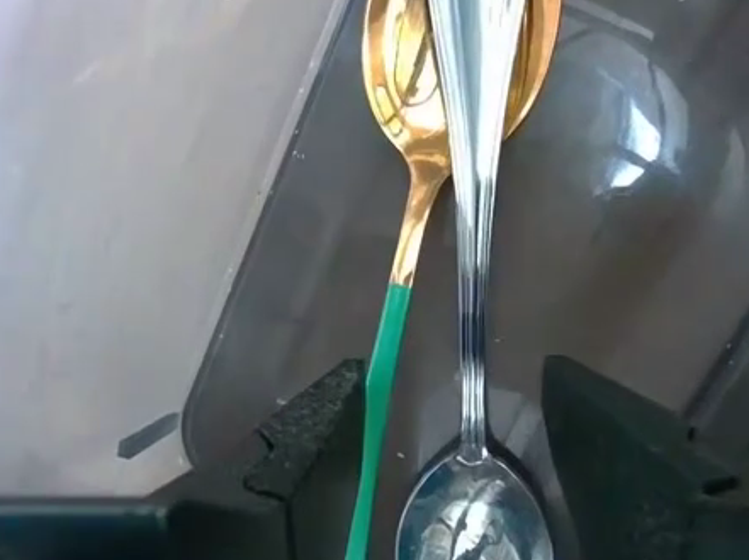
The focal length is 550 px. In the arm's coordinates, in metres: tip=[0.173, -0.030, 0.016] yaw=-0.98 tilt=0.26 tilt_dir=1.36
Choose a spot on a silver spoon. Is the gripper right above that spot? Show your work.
Silver spoon: at (469, 313)
Going straight down, the gripper lands at: (466, 340)
Gap right in the image ~ 0.000 m
Gap up in the image ~ 0.007 m
Image right, in the arm's axes = (cos(yaw), sin(yaw)) = (cos(-0.98), sin(-0.98)) = (0.557, -0.830)
Image up, in the arm's axes = (-sin(yaw), cos(yaw)) = (0.830, 0.557)
Move = gap right * image right + gap up * image up = 0.000 * (0.557, -0.830) + 0.007 * (0.830, 0.557) = (0.006, 0.004) m
New position = tip + move = (0.173, -0.030) + (0.006, 0.004) = (0.179, -0.026) m
Distance to move = sqrt(0.006**2 + 0.004**2) = 0.007 m
Lined up (within 0.02 m)? 0.007 < 0.02, so yes
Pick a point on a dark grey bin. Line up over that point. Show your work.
Dark grey bin: at (162, 263)
Going straight down, the gripper lands at: (466, 340)
Gap right in the image ~ -0.089 m
Gap up in the image ~ 0.016 m
Image right, in the arm's axes = (cos(yaw), sin(yaw)) = (cos(-0.98), sin(-0.98)) = (0.557, -0.830)
Image up, in the arm's axes = (-sin(yaw), cos(yaw)) = (0.830, 0.557)
Move = gap right * image right + gap up * image up = -0.089 * (0.557, -0.830) + 0.016 * (0.830, 0.557) = (-0.036, 0.083) m
New position = tip + move = (0.173, -0.030) + (-0.036, 0.083) = (0.137, 0.053) m
Distance to move = sqrt((-0.036)**2 + 0.083**2) = 0.090 m
Lined up before moving (within 0.02 m)? 0.090 >= 0.02, so no
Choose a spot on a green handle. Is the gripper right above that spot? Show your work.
Green handle: at (384, 350)
Going straight down, the gripper lands at: (466, 340)
Gap right in the image ~ -0.022 m
Gap up in the image ~ -0.004 m
Image right, in the arm's axes = (cos(yaw), sin(yaw)) = (cos(-0.98), sin(-0.98)) = (0.557, -0.830)
Image up, in the arm's axes = (-sin(yaw), cos(yaw)) = (0.830, 0.557)
Move = gap right * image right + gap up * image up = -0.022 * (0.557, -0.830) + (-0.004) * (0.830, 0.557) = (-0.016, 0.016) m
New position = tip + move = (0.173, -0.030) + (-0.016, 0.016) = (0.157, -0.014) m
Distance to move = sqrt((-0.016)**2 + 0.016**2) = 0.023 m
Lined up (within 0.02 m)? 0.023 >= 0.02, so no
